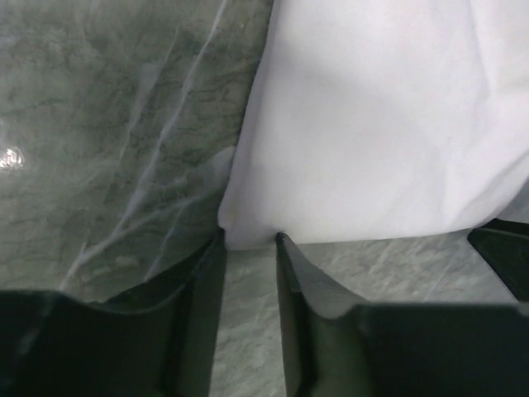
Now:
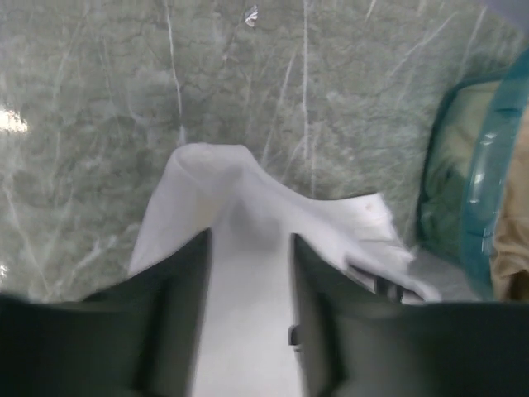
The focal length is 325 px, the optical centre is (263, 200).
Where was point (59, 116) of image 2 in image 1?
out of view
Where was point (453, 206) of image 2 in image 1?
out of view
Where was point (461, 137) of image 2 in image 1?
out of view
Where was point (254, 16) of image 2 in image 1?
out of view
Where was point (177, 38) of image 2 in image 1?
out of view
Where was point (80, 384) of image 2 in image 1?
on the gripper
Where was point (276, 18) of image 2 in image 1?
out of view
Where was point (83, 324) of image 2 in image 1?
on the gripper
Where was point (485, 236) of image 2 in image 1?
out of view
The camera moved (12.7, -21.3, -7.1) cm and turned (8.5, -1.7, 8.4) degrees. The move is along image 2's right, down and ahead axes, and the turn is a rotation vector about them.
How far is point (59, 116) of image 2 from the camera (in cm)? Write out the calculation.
Same point in image 1: out of view, so can't triangulate
Depth ~ 16.7 cm
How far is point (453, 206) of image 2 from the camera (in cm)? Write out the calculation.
Same point in image 1: out of view, so can't triangulate
Depth ~ 30.3 cm
